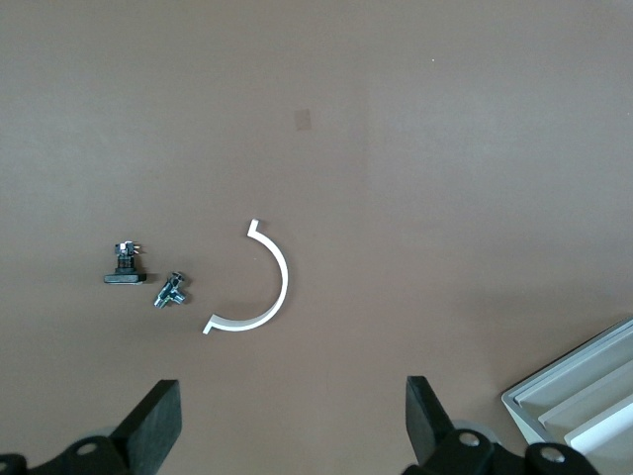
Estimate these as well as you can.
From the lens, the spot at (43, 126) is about 0.562m away.
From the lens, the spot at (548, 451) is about 0.096m away.
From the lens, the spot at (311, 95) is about 0.574m away.
